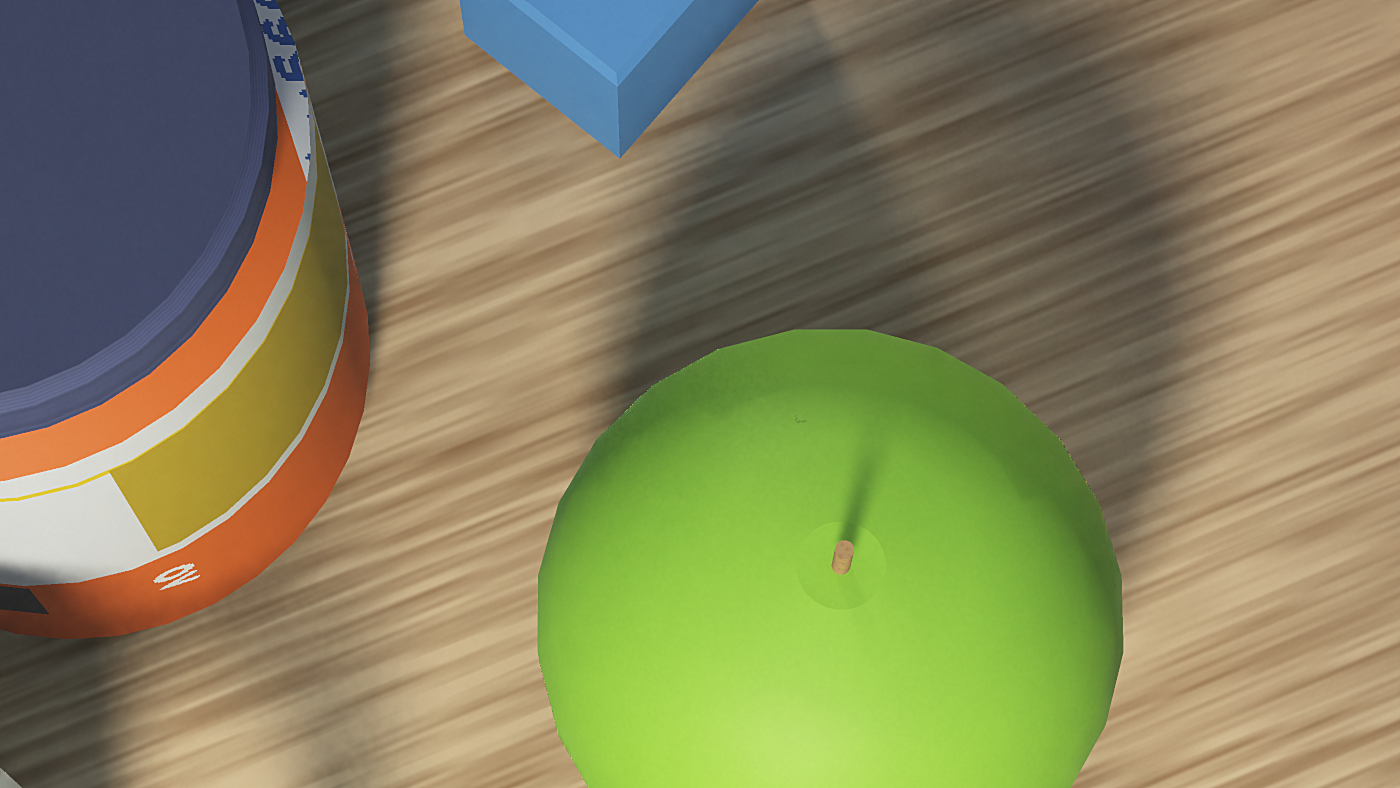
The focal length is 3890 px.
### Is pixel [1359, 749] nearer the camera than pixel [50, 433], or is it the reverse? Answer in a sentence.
Between pixel [1359, 749] and pixel [50, 433], the one that comes first in depth is pixel [50, 433].

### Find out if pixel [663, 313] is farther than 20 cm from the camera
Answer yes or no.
yes

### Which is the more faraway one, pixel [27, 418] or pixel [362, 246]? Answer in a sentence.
Between pixel [362, 246] and pixel [27, 418], the one that lies farther from the camera is pixel [362, 246].

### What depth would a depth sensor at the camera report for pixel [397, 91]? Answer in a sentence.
The camera is separated from pixel [397, 91] by 61.2 cm.

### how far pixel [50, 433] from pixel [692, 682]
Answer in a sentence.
Going straight from pixel [50, 433] to pixel [692, 682] covers 9.4 cm.

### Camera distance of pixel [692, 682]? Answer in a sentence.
Looking through the camera, pixel [692, 682] is about 51.8 cm away.

